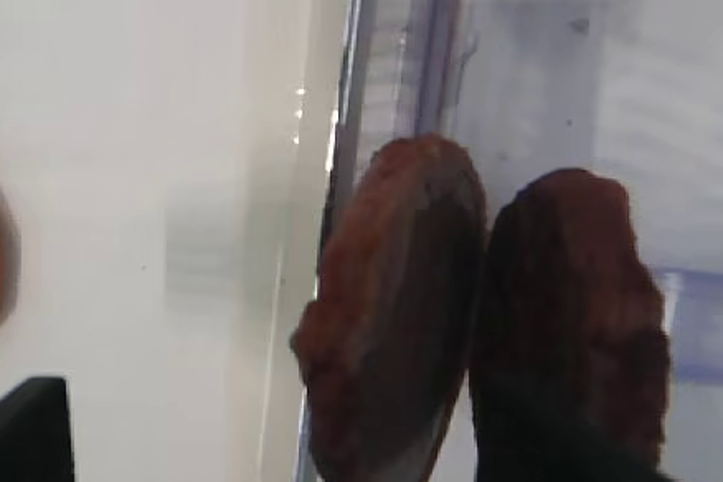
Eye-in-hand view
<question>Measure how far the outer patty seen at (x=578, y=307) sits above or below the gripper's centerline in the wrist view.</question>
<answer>up 0.4 centimetres</answer>
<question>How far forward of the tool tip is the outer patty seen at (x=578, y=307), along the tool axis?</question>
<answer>3.5 centimetres</answer>
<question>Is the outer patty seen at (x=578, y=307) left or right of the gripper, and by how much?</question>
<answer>right 5.8 centimetres</answer>
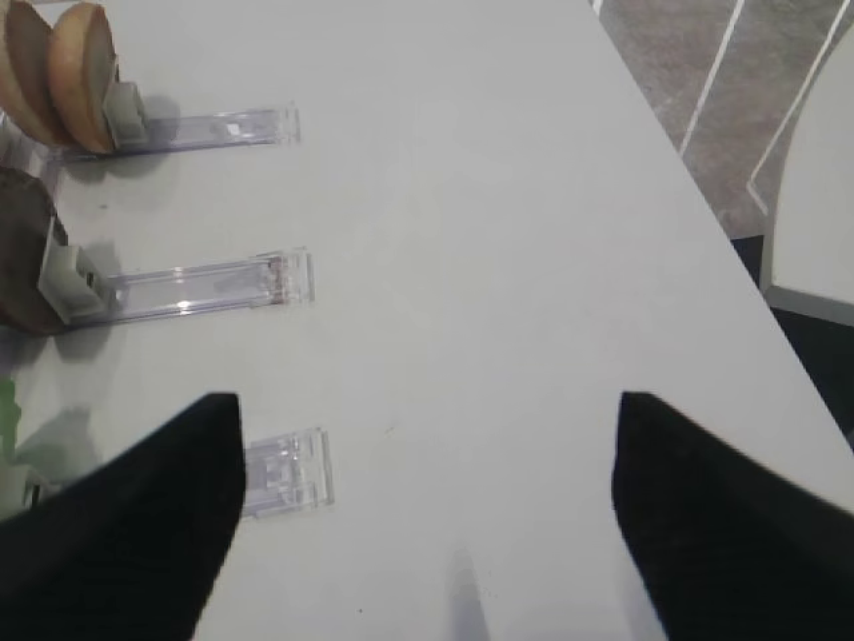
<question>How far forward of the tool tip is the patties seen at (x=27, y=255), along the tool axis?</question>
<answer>22.3 centimetres</answer>
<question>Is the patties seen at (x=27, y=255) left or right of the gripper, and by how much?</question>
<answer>left 20.8 centimetres</answer>
